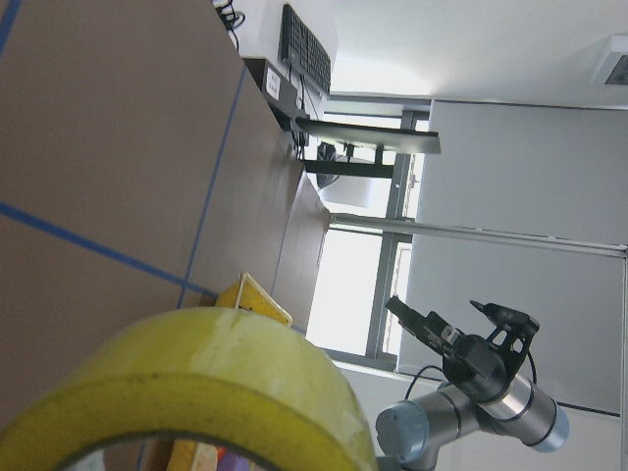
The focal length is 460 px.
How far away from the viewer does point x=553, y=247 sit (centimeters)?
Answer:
It's roughly 136.4 centimeters from the lens.
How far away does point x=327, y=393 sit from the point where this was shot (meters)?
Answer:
Maybe 0.122 meters.
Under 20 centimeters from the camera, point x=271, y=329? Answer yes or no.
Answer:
yes
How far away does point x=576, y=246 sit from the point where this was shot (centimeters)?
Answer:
Point x=576, y=246 sits about 134.1 centimeters away.
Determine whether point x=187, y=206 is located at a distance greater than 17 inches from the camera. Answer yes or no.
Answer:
yes
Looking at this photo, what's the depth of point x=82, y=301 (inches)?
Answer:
Approximately 20.6 inches.
